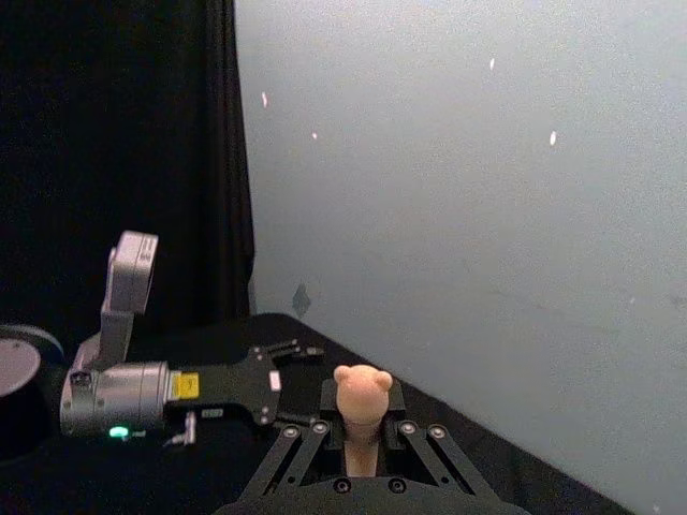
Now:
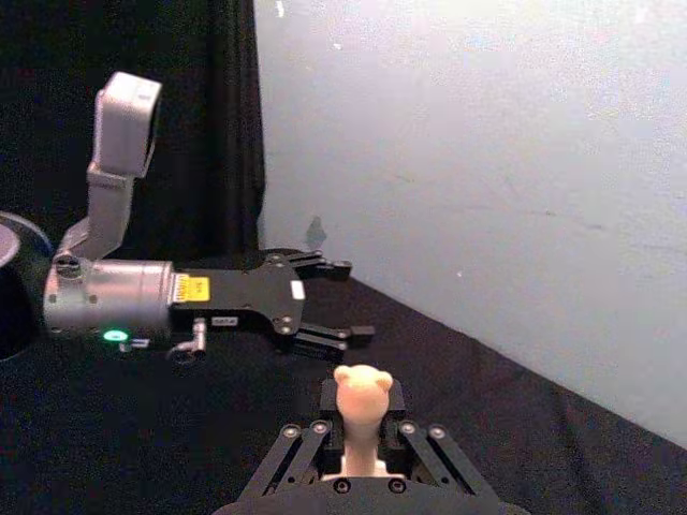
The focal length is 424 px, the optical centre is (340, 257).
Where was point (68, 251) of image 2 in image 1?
[81, 367]
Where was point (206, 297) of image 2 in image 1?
[196, 393]
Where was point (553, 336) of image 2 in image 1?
[511, 402]
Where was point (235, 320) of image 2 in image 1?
[221, 411]
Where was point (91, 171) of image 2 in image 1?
[103, 310]
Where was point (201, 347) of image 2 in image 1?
[191, 440]
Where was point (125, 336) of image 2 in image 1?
[126, 431]
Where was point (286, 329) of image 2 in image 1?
[264, 420]
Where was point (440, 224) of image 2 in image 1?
[410, 298]
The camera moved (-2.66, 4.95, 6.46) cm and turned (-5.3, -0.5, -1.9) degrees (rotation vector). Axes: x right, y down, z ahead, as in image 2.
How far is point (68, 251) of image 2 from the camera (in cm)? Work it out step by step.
Same point in image 1: (81, 367)
Lens distortion: small
Corrected for the turn = (81, 367) rotated by (5.3, 0.5, 1.9) degrees = (88, 317)
Parallax in y = 317 - 251 = 66 px
Pixels from centre = 317 - 257 = 60 px
Depth = (focal length * move down - pixels from centre * move ahead) / parallax = (424 * 4.95 - 60 * 6.46) / 66 = (2098.8 - 387.6) / 66 = 1711.2 / 66 = 25.9 cm
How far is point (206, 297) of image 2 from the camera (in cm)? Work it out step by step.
Same point in image 1: (196, 393)
Lens distortion: small
Corrected for the turn = (196, 393) rotated by (5.3, 0.5, 1.9) degrees = (200, 346)
Parallax in y = 346 - 297 = 49 px
Pixels from centre = 346 - 257 = 89 px
Depth = (focal length * move down - pixels from centre * move ahead) / parallax = (424 * 4.95 - 89 * 6.46) / 49 = (2098.8 - 574.94) / 49 = 1523.86 / 49 = 31.1 cm
